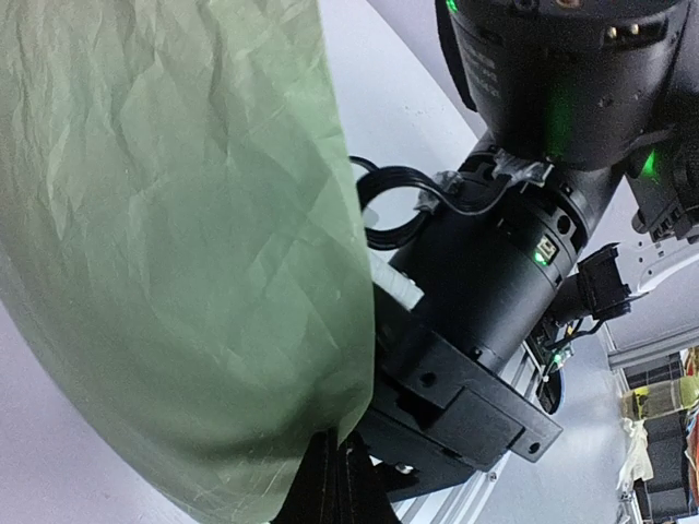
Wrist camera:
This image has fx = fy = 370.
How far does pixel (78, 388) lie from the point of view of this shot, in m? roughly 0.158 m
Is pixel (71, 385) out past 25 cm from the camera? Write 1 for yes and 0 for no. 0
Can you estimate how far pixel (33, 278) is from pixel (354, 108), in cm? roughly 37.1 cm
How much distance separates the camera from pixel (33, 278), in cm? roughly 14.9 cm
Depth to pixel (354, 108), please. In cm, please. roughly 41.7 cm
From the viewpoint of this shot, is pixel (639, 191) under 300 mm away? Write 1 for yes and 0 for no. 1
